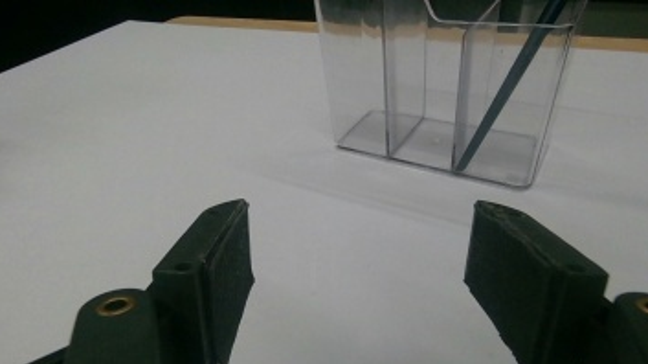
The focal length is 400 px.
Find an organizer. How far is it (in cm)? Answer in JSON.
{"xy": [443, 70], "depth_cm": 19.8}
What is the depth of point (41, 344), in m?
0.18
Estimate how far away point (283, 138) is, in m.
0.30
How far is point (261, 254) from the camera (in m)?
0.21
